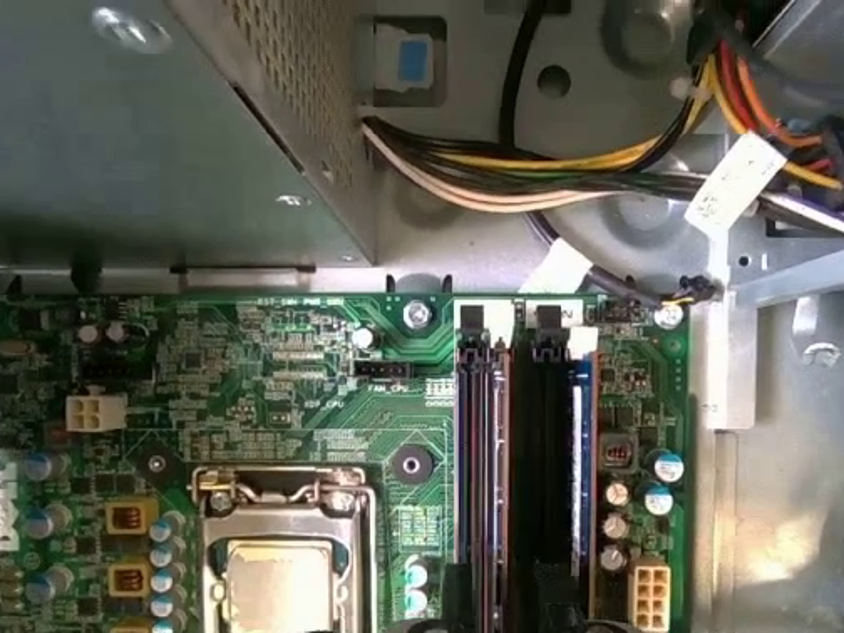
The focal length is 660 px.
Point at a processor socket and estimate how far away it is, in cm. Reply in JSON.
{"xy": [288, 531], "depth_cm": 19.0}
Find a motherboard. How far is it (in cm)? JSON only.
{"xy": [173, 484], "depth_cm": 19.3}
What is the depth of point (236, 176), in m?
0.108
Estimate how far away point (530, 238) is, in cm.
19.8
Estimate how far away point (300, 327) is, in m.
0.191
